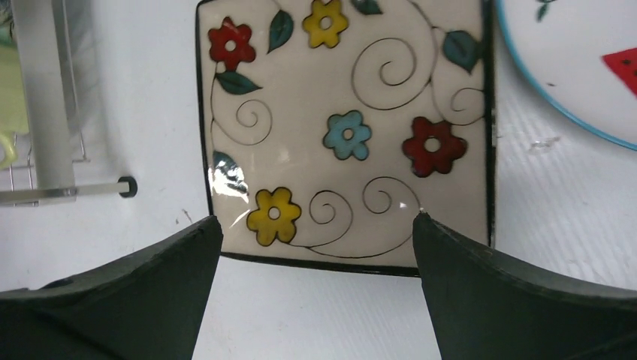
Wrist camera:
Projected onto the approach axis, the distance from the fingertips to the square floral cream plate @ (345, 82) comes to 115 millimetres.
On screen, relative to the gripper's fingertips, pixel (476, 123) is higher.
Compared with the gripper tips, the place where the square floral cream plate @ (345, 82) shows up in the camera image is higher.
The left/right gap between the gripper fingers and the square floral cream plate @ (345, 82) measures 20 millimetres to the right.
